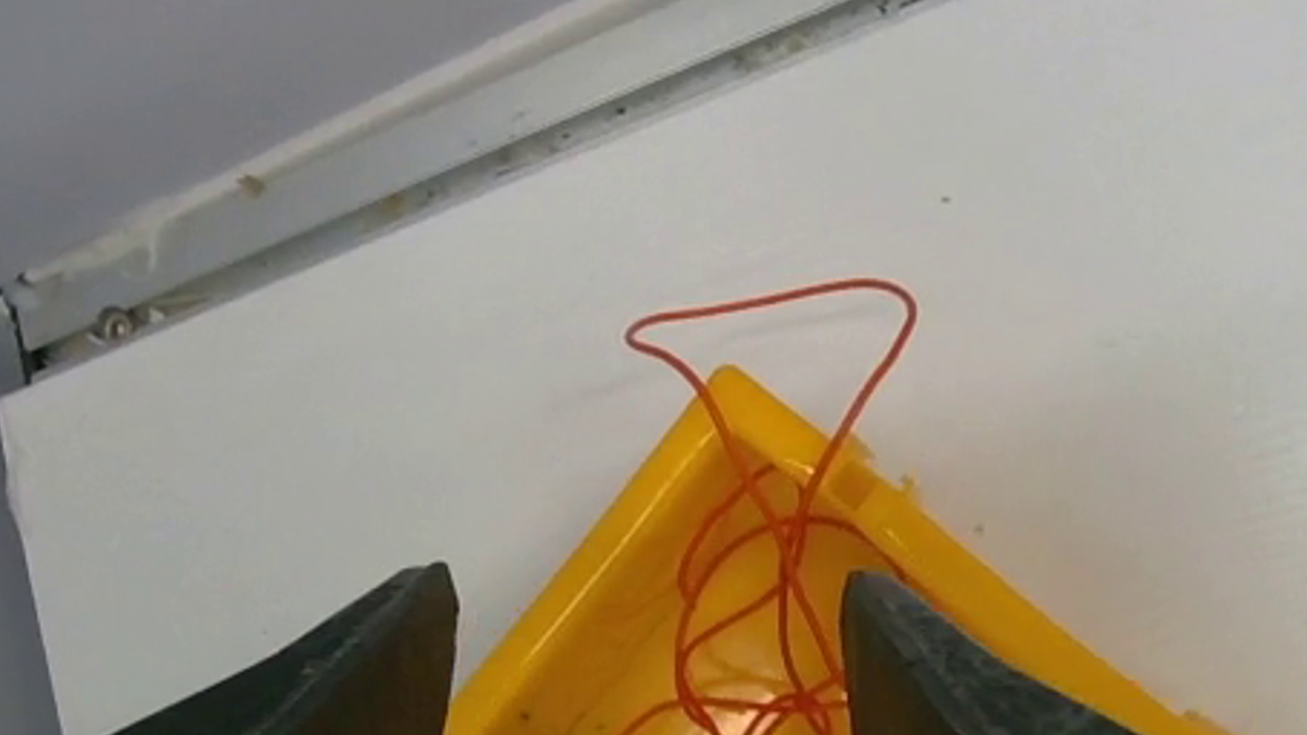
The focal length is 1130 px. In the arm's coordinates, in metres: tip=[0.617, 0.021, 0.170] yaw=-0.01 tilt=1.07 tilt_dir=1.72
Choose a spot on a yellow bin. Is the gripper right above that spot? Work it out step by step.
Yellow bin: pixel (581, 595)
Going straight down, the gripper lands at: (813, 614)
Gap right in the picture ~ -0.037 m
Gap up in the picture ~ 0.003 m
Picture right, in the arm's axes = (cos(yaw), sin(yaw)) = (cos(-0.01), sin(-0.01)) = (1.000, -0.010)
Picture up, in the arm's axes = (-sin(yaw), cos(yaw)) = (0.010, 1.000)
Move = gap right * picture right + gap up * picture up = -0.037 * (1.000, -0.010) + 0.003 * (0.010, 1.000) = (-0.037, 0.003) m
Target = tip + move = (0.617, 0.021) + (-0.037, 0.003) = (0.580, 0.024) m
Length of the move = sqrt((-0.037)**2 + 0.003**2) = 0.037 m
Lined up (within 0.02 m)? 0.037 >= 0.02, so no
